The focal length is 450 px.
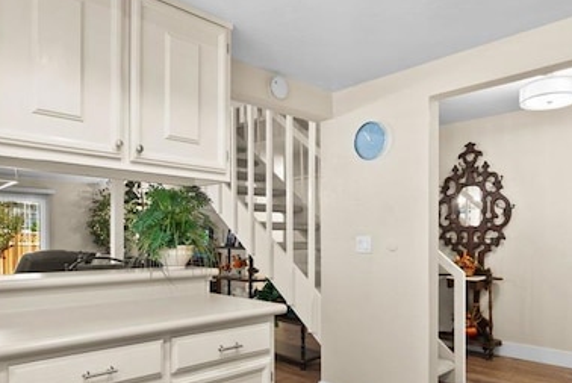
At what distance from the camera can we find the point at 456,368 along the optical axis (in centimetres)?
358

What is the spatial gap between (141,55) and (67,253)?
241 cm

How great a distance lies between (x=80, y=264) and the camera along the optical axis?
2.31 metres

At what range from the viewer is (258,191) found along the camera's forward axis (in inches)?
179

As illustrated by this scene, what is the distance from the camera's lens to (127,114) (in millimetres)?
1881

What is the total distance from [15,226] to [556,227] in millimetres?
7635

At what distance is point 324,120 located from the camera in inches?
133

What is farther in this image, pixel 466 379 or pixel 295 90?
pixel 466 379

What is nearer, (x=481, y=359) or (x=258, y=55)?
(x=258, y=55)

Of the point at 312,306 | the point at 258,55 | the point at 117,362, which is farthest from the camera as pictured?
the point at 312,306

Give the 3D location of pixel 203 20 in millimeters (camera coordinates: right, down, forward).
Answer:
(-392, -794, 2180)

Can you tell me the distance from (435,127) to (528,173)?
2181mm

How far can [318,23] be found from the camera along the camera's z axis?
233 centimetres

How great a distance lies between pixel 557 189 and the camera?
4.29 m

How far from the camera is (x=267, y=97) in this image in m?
2.91

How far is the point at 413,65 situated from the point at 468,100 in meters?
1.55

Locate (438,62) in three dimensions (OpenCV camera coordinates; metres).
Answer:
(0.91, -0.76, 2.79)

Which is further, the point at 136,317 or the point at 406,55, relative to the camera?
the point at 406,55

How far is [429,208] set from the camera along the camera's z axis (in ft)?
9.15

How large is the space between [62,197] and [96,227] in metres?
0.77

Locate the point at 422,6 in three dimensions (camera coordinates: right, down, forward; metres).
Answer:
(0.63, -0.84, 2.17)

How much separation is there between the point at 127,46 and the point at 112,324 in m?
1.14

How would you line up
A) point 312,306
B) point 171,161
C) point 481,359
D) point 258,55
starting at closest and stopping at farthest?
point 171,161 < point 258,55 < point 312,306 < point 481,359
